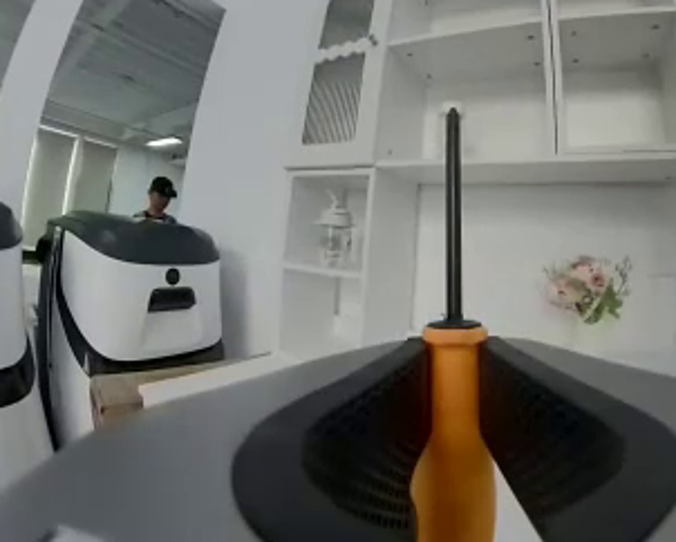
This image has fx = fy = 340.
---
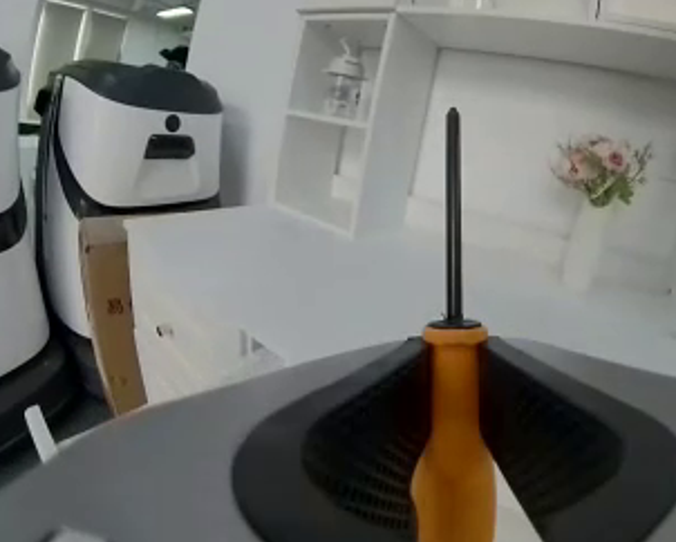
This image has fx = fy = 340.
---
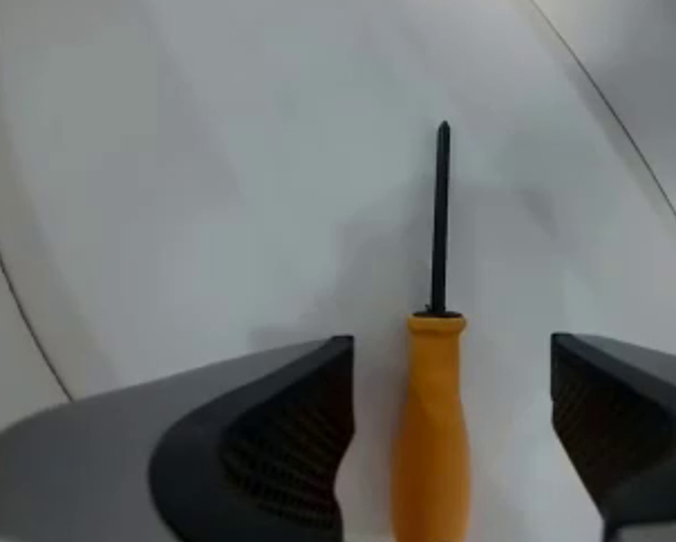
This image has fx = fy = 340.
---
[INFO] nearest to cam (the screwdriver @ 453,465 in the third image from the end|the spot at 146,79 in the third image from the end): screwdriver @ 453,465 in the third image from the end
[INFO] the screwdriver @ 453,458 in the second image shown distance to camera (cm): 10
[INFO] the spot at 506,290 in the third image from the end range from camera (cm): 79
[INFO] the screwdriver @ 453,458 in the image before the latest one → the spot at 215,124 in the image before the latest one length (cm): 123
